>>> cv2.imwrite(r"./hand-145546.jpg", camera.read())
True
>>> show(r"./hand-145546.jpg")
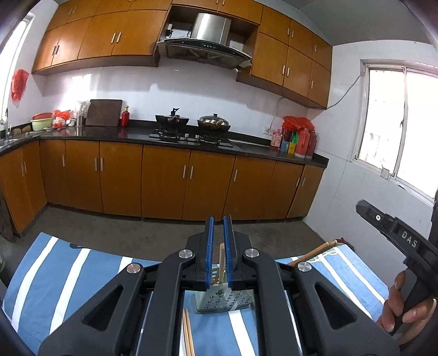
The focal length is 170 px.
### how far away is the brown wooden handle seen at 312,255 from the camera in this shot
Approximately 0.21 m

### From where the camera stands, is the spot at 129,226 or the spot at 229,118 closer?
The spot at 129,226

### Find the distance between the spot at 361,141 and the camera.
Approximately 1.32 m

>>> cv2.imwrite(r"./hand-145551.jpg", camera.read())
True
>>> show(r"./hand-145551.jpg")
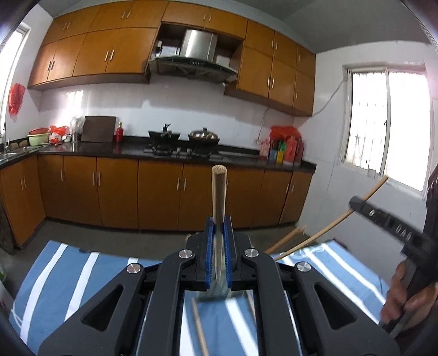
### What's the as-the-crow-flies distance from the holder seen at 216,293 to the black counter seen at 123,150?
Approximately 1.39 m

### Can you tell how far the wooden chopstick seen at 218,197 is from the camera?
Approximately 0.10 m

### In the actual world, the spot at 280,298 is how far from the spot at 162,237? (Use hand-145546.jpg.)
Approximately 1.42 m

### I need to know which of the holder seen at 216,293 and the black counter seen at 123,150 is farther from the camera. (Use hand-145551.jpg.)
The black counter

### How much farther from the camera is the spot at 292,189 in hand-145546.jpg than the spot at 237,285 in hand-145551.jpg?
1.62 m

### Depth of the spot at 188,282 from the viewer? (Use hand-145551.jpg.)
Approximately 0.06 m

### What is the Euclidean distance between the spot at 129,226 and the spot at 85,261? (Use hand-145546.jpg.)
Approximately 1.12 m

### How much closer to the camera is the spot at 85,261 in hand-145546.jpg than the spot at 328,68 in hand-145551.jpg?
1.18 m

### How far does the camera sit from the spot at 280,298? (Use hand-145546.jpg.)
Approximately 0.04 m

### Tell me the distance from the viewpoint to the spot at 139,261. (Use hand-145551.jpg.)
Approximately 0.41 m

